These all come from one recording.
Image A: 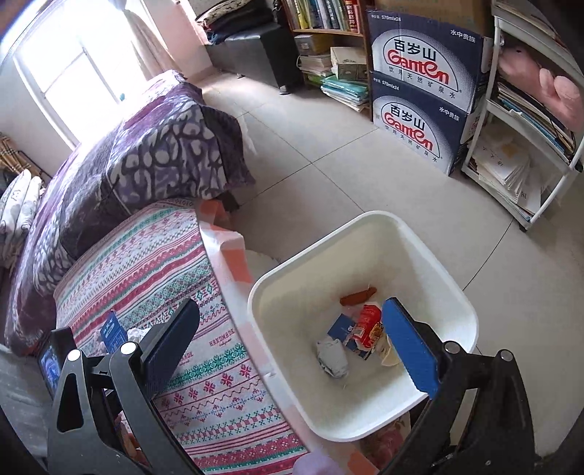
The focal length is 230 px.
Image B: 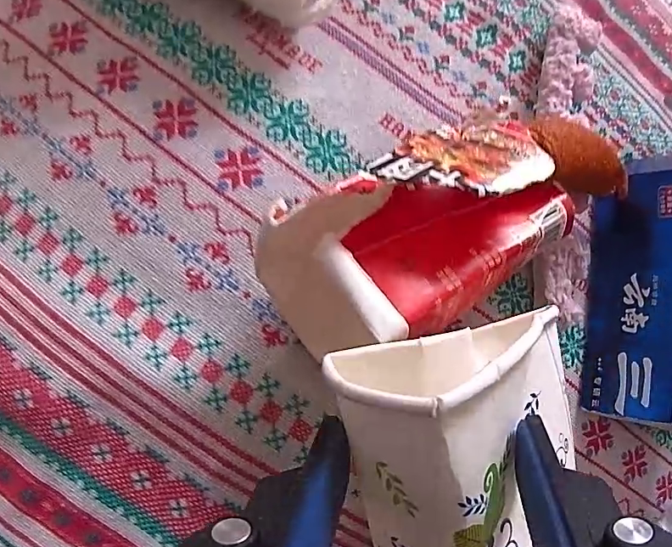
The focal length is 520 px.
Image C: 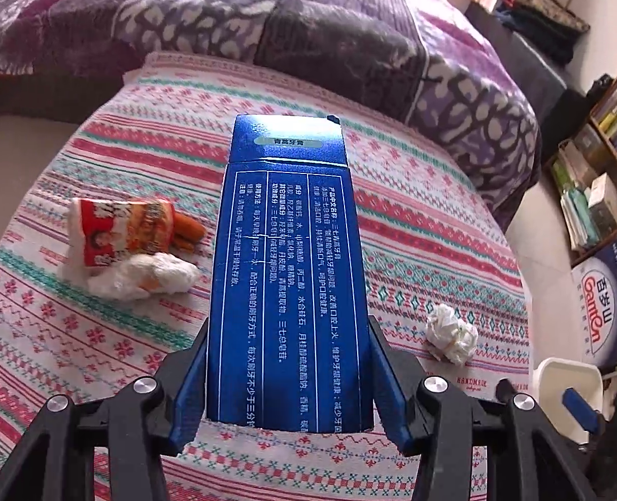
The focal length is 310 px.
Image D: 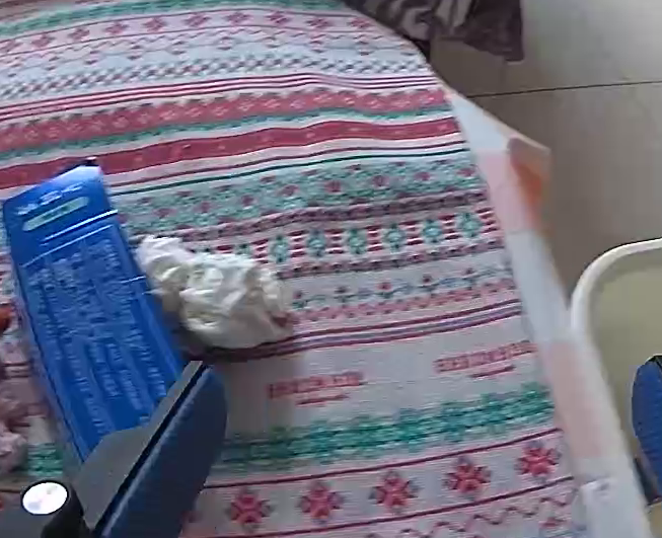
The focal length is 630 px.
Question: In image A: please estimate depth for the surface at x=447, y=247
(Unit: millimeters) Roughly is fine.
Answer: About 481 mm.

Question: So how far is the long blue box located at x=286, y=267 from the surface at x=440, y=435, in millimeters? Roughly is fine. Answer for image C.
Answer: Best guess: 75 mm.

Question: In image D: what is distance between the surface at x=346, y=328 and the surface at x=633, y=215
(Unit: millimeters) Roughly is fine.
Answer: The distance is about 471 mm.

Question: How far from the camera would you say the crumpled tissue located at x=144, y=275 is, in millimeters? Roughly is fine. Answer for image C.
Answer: 209 mm, roughly.

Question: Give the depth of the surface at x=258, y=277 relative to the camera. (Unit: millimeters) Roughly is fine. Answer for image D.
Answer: Its depth is about 260 mm.

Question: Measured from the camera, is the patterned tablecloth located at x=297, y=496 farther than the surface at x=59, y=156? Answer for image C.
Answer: no

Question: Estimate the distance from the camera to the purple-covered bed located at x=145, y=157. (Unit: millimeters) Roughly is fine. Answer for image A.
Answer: The camera is 407 mm from the purple-covered bed located at x=145, y=157.

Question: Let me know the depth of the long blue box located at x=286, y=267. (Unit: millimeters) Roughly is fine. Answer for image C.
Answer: Close to 111 mm.

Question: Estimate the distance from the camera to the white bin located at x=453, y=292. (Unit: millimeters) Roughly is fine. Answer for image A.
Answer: Around 205 mm.

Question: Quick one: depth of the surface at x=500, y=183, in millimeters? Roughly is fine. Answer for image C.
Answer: It's about 474 mm away.

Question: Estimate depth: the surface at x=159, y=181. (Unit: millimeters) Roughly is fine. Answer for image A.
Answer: Roughly 438 mm.

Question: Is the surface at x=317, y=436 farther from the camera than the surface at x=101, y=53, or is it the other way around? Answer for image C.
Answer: My answer is the surface at x=101, y=53.

